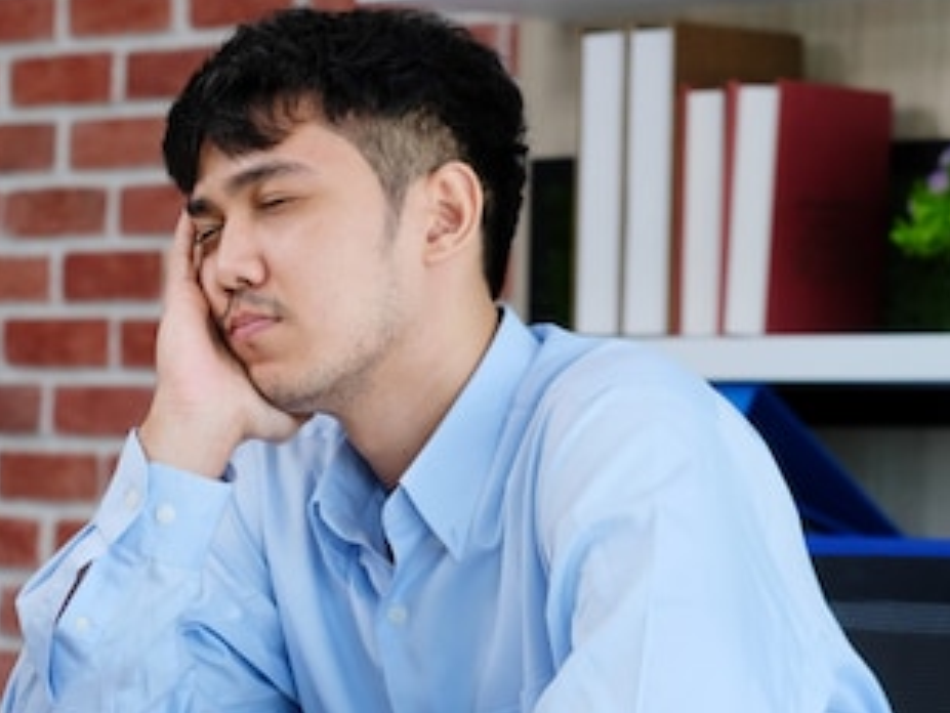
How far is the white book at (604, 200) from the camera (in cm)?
267.0
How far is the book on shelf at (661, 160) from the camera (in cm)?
263.9
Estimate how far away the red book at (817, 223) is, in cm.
258.6
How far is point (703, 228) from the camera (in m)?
2.604
